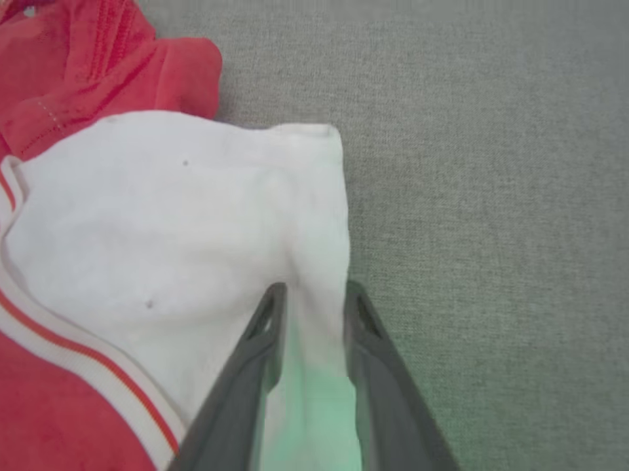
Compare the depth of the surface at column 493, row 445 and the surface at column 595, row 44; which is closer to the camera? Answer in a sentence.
The surface at column 493, row 445 is closest.
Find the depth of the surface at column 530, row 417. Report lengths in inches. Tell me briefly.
Depth: 4.8 inches.
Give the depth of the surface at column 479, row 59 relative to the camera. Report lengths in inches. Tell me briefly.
7.3 inches.
